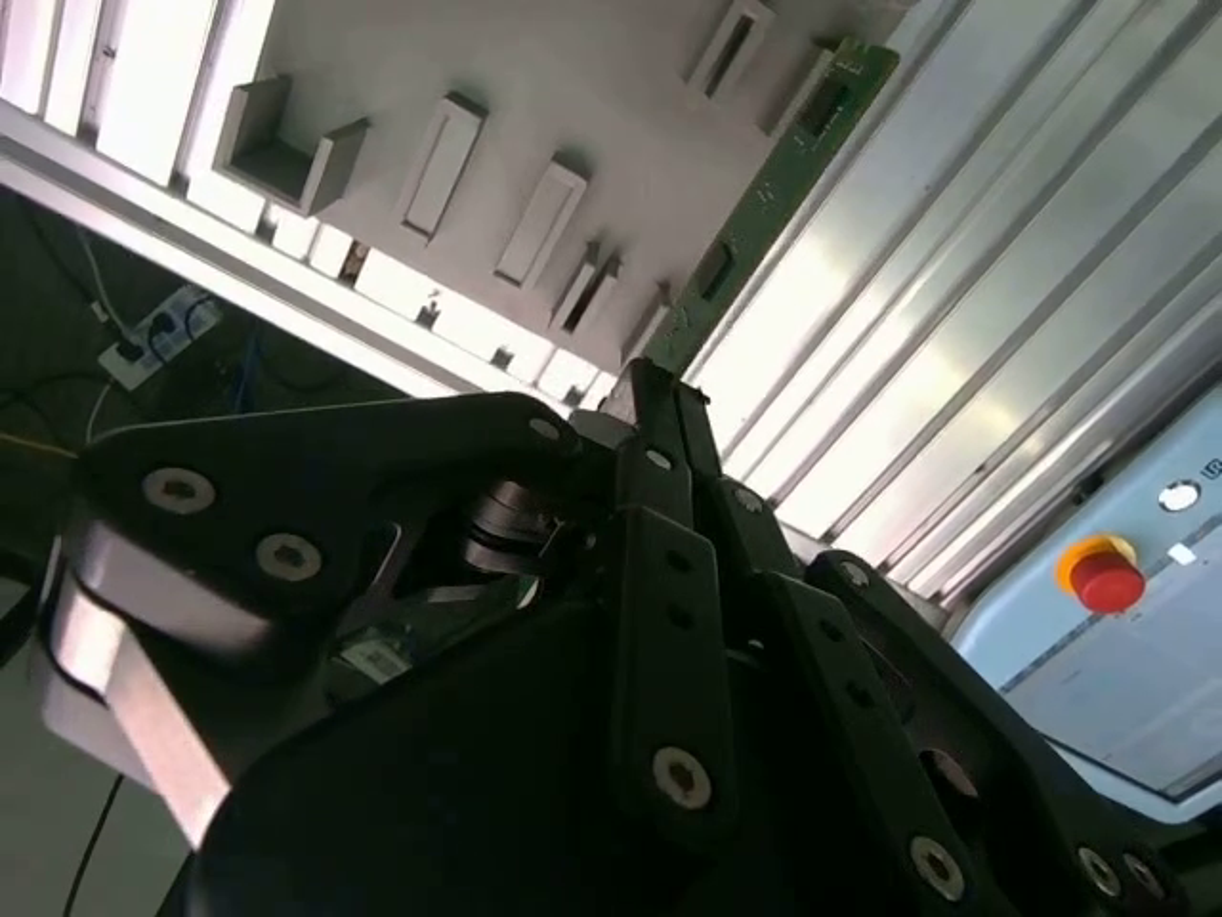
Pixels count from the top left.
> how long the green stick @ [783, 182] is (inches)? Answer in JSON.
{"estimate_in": 3.2}
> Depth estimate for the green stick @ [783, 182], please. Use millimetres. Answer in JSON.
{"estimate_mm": 165}
